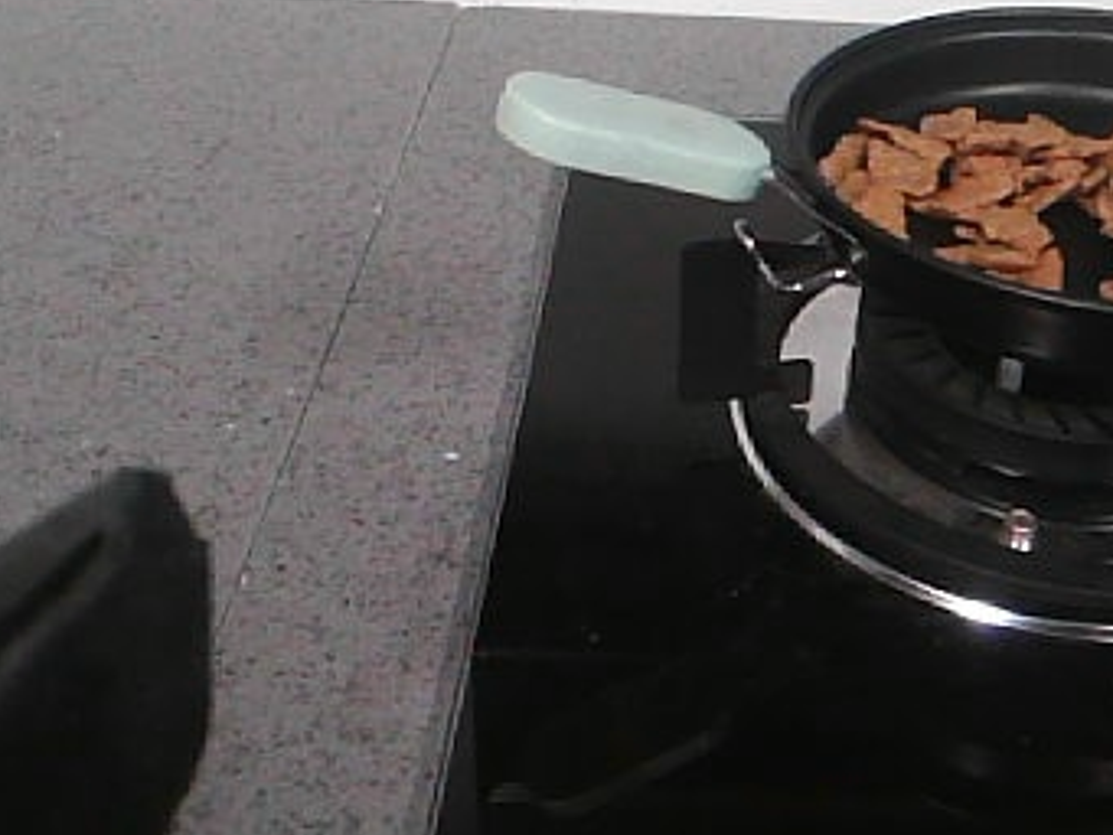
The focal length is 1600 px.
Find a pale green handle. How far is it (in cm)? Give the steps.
Position in the image: (585, 125)
Edges: (501, 106), (768, 170)
Size in pixels = √((768 − 501)² + (170 − 106)²) = 275 px
Physical size ≈ 6.3 cm
Depth = focal length × physical size ÷ size in pixels = 1600 × 6.3 ÷ 275 = 36.7 cm
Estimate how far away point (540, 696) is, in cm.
36.3
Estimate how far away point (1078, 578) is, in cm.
38.0
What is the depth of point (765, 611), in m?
0.386
